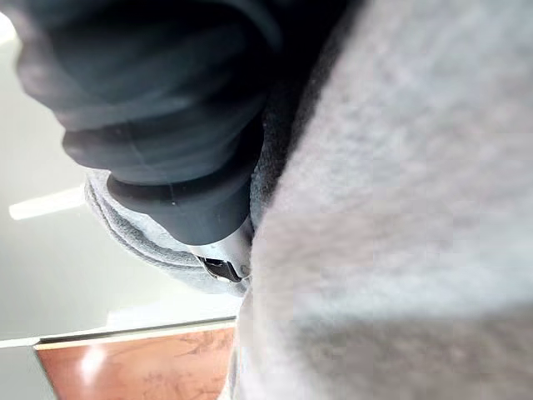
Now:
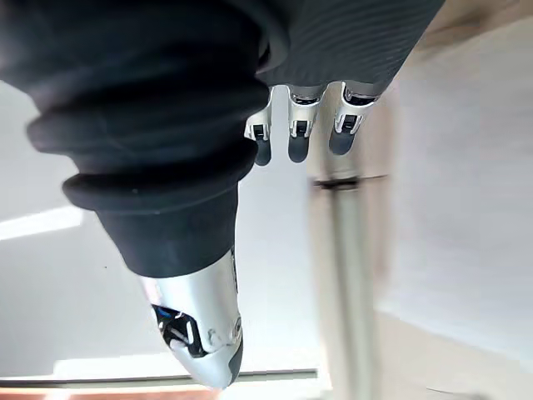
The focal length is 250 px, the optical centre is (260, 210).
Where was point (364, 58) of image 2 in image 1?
moved
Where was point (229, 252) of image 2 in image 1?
on the gripper
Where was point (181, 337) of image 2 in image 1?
on the gripper
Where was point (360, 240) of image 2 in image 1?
hidden
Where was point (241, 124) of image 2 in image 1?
on the gripper
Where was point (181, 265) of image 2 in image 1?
on the gripper
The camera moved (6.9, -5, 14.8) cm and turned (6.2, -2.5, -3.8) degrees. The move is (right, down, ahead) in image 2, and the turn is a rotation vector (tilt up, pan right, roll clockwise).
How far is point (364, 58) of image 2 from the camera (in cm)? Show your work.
Match in image 1: it moved, so can't triangulate
Estimated depth: about 7.4 cm
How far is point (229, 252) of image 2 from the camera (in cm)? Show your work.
Match in image 1: it moves with the camera, so can't triangulate
Estimated depth: about 7.7 cm
